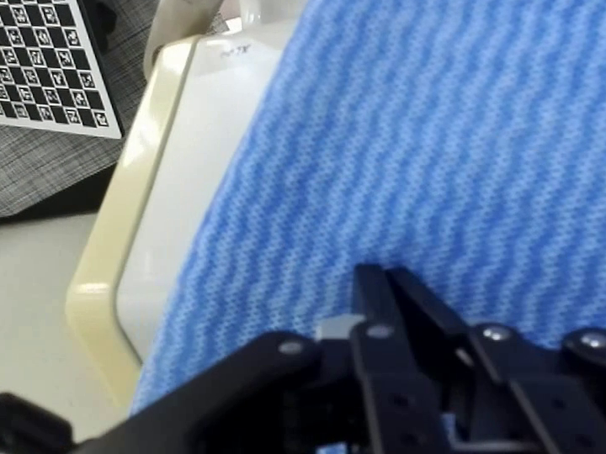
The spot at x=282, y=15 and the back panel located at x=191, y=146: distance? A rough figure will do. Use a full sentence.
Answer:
The actual distance between the spot at x=282, y=15 and the back panel located at x=191, y=146 is close to 20 cm.
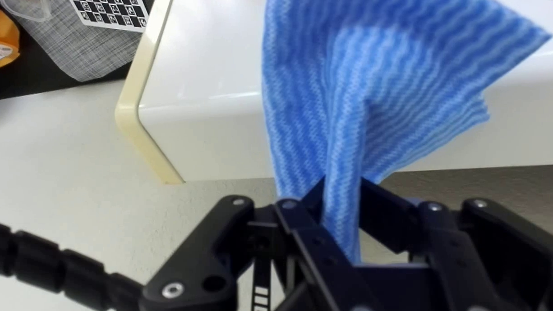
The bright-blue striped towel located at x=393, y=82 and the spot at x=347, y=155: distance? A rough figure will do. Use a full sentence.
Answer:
The actual distance between the bright-blue striped towel located at x=393, y=82 and the spot at x=347, y=155 is close to 4 cm.
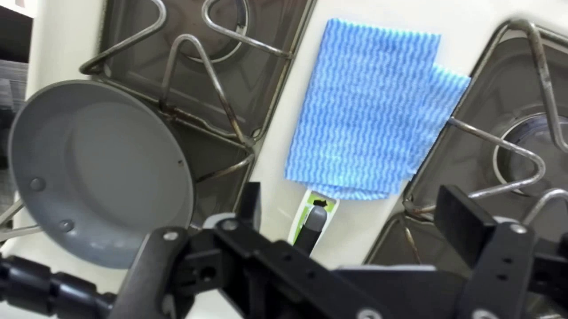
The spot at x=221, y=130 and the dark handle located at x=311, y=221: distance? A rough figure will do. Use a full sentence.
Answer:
The actual distance between the spot at x=221, y=130 and the dark handle located at x=311, y=221 is close to 15 cm.
